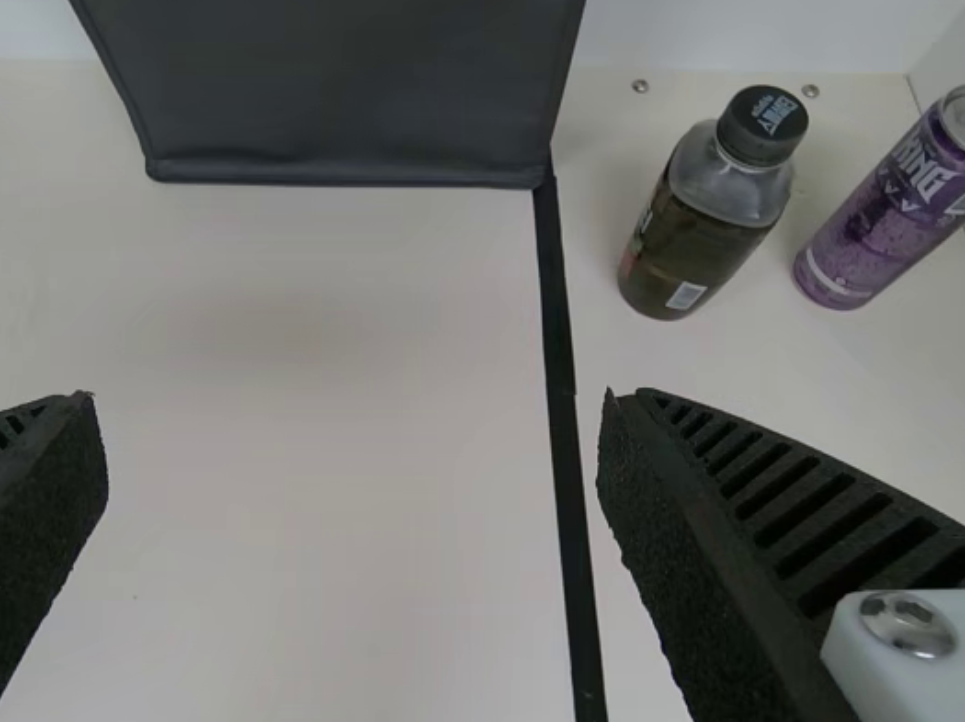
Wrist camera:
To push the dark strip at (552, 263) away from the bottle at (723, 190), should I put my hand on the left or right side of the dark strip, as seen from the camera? Right.
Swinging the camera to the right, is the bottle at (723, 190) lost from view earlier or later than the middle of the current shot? Later.
